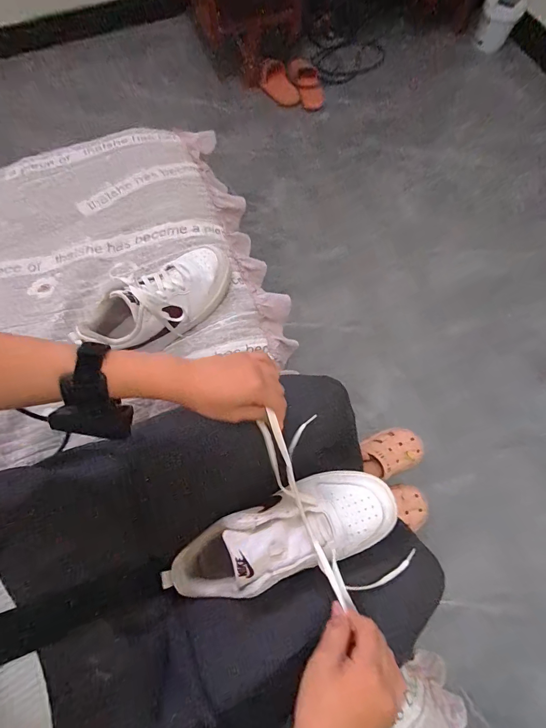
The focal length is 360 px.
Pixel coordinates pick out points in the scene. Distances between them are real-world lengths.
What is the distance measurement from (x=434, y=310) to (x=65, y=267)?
3.225 feet

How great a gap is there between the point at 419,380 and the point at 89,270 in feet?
2.829

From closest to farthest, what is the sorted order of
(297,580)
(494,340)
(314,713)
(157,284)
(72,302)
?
(314,713)
(297,580)
(157,284)
(72,302)
(494,340)

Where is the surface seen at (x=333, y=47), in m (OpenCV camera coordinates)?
(0.254, -1.330, 1.505)

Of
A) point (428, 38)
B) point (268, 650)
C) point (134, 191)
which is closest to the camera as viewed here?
point (268, 650)

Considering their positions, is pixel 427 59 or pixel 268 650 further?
pixel 427 59

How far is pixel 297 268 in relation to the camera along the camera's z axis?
113.5 centimetres

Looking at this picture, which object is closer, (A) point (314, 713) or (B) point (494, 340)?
(A) point (314, 713)

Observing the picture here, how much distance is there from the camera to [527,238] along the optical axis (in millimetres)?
1247

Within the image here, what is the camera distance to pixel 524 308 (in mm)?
1109

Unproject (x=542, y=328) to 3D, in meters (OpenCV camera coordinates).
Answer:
(0.815, -0.107, 1.081)

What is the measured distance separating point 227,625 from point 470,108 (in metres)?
2.181

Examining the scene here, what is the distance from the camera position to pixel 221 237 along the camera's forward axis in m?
0.648

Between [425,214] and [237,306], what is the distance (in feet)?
3.302

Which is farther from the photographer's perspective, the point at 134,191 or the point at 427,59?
the point at 427,59

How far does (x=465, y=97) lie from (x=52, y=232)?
75.44 inches

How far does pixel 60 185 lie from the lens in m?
0.645

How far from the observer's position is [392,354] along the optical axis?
1.027 meters

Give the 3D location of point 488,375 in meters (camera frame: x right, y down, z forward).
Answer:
(0.626, 0.034, 1.040)

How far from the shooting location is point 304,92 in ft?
4.803

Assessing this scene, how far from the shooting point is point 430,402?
100.3 cm

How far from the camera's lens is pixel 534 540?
2.802ft

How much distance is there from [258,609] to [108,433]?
24.2 cm
